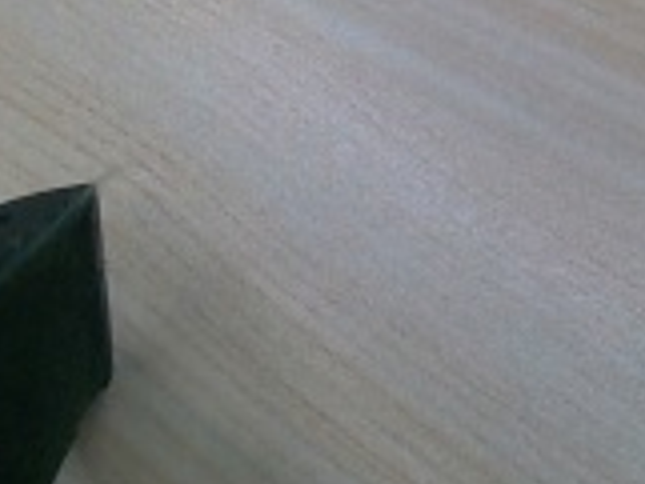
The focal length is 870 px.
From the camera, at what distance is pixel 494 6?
0.387 feet

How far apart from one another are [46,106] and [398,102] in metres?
0.05

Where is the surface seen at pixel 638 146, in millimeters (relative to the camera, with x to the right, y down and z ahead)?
(41, -12, 108)

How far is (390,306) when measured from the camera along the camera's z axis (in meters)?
0.10

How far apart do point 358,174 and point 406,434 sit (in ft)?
0.11

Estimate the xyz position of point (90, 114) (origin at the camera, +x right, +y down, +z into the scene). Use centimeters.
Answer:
(-3.0, -1.7, 11.8)

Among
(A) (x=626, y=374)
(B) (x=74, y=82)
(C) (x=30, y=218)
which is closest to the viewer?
(C) (x=30, y=218)

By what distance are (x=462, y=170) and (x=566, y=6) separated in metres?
0.03

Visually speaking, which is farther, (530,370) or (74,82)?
(74,82)

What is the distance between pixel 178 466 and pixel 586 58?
7.2 centimetres

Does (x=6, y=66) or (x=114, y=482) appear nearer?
(x=114, y=482)

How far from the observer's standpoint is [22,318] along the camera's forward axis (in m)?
0.07

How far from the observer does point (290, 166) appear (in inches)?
4.40

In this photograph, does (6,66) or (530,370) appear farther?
(6,66)

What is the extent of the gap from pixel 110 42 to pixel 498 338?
0.218 feet

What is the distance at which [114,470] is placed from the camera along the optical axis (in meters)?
0.10

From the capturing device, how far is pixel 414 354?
0.10 meters

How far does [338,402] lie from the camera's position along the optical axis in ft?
0.33

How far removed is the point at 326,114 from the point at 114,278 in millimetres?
33

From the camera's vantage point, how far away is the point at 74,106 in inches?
4.67

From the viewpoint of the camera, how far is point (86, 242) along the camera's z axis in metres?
0.08

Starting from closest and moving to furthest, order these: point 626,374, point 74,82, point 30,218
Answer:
point 30,218 < point 626,374 < point 74,82

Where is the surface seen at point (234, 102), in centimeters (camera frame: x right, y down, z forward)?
(-1.1, -1.9, 11.6)
